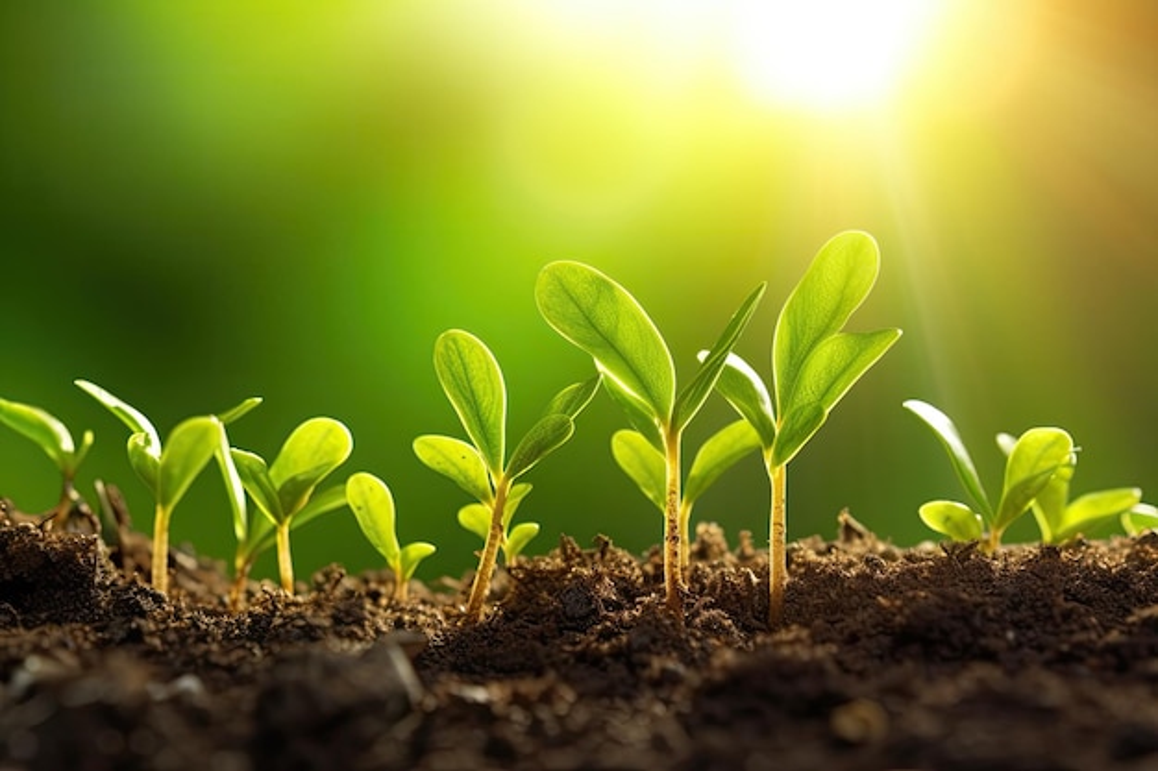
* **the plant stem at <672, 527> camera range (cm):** 26.6
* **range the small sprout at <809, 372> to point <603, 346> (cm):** 3.4
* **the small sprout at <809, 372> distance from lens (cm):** 26.9
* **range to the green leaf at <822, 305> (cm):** 26.9
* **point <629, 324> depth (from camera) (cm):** 26.5
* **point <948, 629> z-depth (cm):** 24.0
